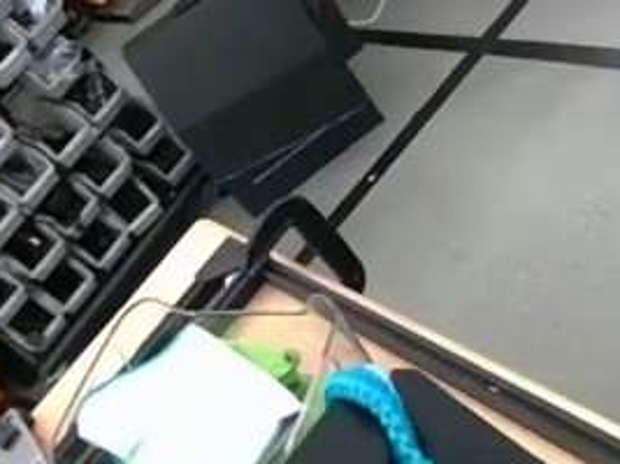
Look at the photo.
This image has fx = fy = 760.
How far off is point <249, 258> from whoever took this picture (centimetres)? No need to be exact. Say it as you would aloud.
seventy-six centimetres
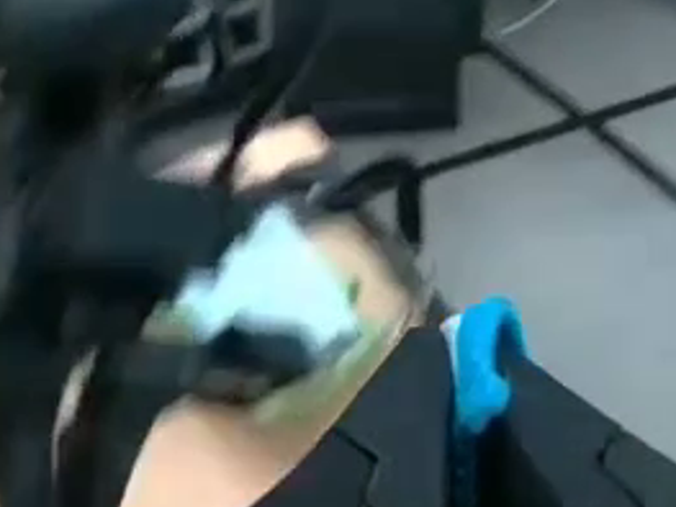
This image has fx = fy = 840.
How far off is point <111, 86> from whoever took this picture (centimetres)? No need to be exact. Say it as you would aloud.
twenty-seven centimetres
